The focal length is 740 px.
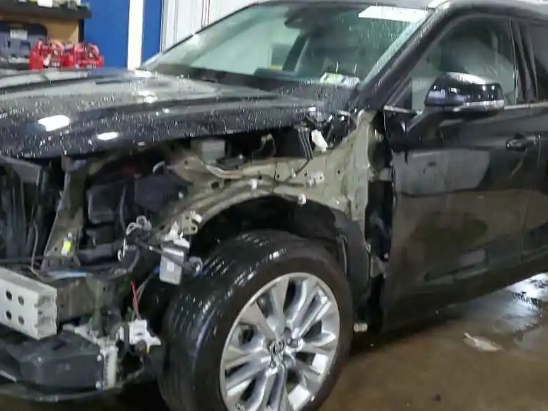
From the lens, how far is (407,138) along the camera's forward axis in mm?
2734

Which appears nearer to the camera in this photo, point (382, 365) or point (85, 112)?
point (85, 112)

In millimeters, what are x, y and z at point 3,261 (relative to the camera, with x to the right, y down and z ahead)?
(-817, 170, 2236)

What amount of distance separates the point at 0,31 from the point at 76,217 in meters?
4.96

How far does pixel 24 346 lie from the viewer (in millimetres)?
2074

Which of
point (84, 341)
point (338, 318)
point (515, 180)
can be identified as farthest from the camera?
point (515, 180)

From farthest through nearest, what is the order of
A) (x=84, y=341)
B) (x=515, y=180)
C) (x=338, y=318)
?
(x=515, y=180)
(x=338, y=318)
(x=84, y=341)

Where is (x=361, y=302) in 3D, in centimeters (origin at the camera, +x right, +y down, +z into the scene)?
(34, 38, 289)

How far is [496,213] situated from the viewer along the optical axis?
3.22 m

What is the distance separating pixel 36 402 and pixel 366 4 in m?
2.11

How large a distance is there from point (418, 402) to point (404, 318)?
1.16 feet

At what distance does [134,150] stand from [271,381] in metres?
0.91

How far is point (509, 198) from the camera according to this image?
10.6ft

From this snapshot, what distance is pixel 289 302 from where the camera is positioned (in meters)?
2.54

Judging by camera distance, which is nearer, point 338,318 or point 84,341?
point 84,341

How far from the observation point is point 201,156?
2.32 meters

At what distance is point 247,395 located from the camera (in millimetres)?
2500

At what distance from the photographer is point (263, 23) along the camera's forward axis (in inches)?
136

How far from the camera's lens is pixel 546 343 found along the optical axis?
12.4 feet

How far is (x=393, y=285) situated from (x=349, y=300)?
29 centimetres

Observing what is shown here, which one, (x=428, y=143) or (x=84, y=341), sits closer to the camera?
(x=84, y=341)

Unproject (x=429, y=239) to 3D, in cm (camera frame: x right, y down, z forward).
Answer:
(62, 14, 293)

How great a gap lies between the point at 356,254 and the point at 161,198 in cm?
82
